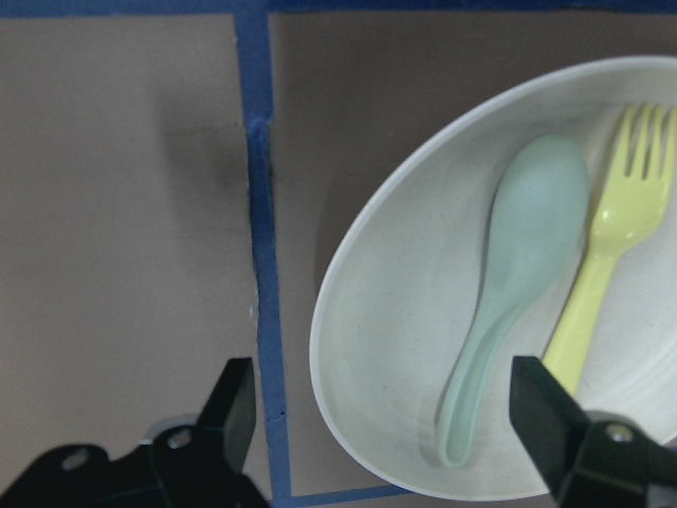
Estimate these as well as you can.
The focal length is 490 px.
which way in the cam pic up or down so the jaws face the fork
Up
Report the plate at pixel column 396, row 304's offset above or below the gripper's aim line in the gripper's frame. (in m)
Up by 0.008 meters
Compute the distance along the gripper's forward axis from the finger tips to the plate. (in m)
0.047 meters
